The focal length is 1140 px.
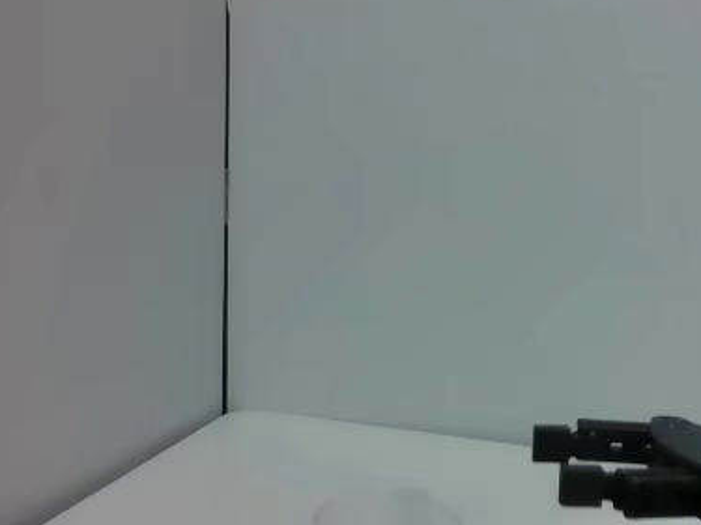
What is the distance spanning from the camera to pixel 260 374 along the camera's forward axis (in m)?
0.93

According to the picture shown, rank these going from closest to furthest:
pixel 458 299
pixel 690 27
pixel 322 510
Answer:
pixel 322 510 < pixel 690 27 < pixel 458 299

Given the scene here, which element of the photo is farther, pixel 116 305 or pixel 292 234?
pixel 292 234

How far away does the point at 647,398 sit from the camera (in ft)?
2.75

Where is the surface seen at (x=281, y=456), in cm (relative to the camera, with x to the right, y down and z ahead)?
(-5.1, 14.3, 83.2)

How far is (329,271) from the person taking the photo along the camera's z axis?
897mm

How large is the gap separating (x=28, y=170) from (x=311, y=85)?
27.0 cm

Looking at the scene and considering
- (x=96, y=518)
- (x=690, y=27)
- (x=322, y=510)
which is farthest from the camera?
(x=690, y=27)

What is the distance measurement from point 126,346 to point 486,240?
277 millimetres

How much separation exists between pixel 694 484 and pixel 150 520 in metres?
0.35

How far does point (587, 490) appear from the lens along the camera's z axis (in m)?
0.54

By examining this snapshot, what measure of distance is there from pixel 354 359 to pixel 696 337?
26.1 centimetres

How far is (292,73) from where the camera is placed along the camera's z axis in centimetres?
87.7

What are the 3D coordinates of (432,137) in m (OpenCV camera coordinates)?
(0.061, -0.093, 0.854)

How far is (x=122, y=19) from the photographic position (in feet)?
2.45

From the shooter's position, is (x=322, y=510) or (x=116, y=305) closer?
(x=322, y=510)

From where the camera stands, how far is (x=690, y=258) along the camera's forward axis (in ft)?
2.67

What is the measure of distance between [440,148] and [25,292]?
330mm

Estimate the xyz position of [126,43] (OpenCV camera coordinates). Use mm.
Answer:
(-146, -142, 752)

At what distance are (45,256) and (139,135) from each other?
12.6 cm

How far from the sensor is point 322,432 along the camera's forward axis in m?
0.89

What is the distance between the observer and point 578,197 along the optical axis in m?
0.83
